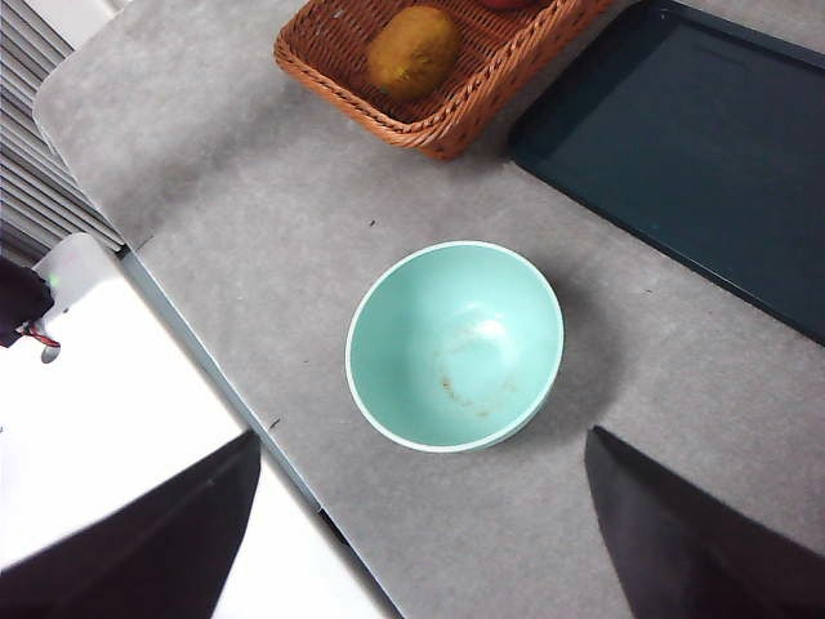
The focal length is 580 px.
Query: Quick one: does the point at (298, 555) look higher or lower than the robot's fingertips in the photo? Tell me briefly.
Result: The point at (298, 555) is lower in the photo.
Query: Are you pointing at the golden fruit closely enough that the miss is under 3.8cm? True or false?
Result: False.
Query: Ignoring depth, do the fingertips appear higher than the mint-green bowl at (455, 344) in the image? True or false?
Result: False.
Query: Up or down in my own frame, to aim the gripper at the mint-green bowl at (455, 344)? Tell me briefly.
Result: The gripper should go down.
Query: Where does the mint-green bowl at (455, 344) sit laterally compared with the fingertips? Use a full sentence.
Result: Taken left-right from the claw, the mint-green bowl is located 2.0cm to the right.
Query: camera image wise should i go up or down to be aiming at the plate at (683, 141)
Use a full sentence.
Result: In the camera picture, the vertical way to aim at the plate is up.
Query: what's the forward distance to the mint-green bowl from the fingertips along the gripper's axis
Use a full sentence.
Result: The remaining forward travel before the fingers are even with the mint-green bowl is 22.5cm.
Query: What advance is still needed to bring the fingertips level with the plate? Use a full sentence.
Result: The approach-axis offset between the TCP and the plate is 27.8cm.
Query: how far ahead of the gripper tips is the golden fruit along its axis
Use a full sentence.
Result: Ignoring sideways offset, the golden fruit is ahead of the fingertips along the tool axis by 35.1cm.
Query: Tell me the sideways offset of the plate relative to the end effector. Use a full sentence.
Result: The left-right offset of the plate with respect to the end effector is 16.5cm to the right.
